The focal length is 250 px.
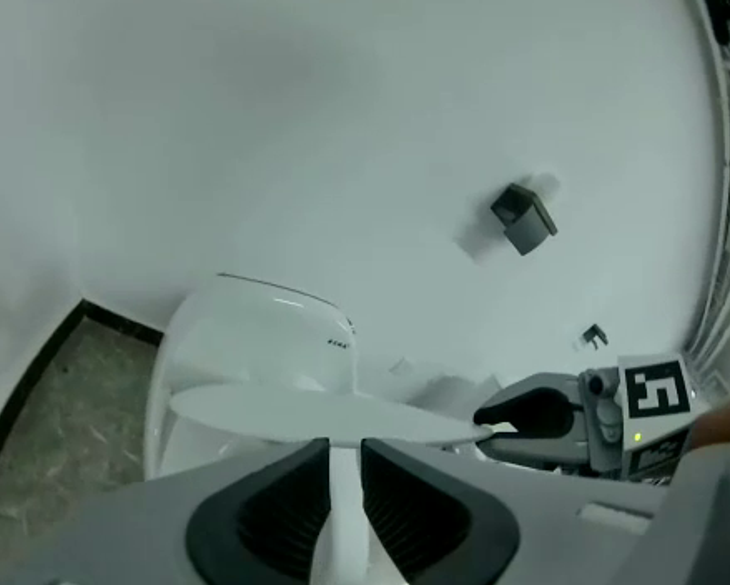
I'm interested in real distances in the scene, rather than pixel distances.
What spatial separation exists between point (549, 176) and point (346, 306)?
2.402ft

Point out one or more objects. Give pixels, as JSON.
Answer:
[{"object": "lid", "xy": [311, 409]}]

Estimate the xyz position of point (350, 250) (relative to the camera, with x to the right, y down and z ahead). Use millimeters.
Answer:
(-42, -122, 716)

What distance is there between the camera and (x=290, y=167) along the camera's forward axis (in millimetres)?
563

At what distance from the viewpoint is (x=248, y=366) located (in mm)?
457

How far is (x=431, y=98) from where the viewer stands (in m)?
0.526

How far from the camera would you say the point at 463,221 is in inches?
28.54

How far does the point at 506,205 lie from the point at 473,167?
14.9 centimetres

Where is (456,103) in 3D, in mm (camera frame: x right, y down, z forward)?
(230, -469, 539)

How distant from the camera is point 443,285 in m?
0.842

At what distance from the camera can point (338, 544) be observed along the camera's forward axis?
0.304 m

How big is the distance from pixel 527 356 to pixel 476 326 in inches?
20.23

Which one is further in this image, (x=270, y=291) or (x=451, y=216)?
(x=451, y=216)

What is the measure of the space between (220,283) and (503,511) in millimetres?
460

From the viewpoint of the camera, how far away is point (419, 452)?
0.294 ft

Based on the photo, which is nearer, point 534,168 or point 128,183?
point 128,183

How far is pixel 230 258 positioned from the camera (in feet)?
2.155

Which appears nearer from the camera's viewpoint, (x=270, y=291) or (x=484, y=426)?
(x=484, y=426)
